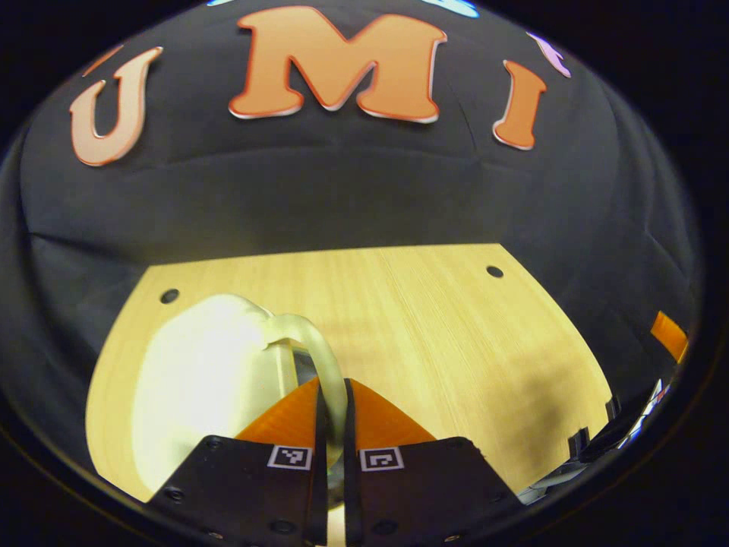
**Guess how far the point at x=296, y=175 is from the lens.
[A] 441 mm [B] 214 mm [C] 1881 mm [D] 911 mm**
[A]

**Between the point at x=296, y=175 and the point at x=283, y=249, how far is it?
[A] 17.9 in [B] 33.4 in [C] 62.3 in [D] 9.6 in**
[D]

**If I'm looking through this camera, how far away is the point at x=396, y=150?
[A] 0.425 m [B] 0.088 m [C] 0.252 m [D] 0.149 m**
[A]

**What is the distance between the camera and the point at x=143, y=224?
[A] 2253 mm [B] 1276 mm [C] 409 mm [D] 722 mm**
[C]

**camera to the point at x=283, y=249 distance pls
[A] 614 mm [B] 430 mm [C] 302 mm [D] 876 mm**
[A]

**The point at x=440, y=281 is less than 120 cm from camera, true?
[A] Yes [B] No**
[A]

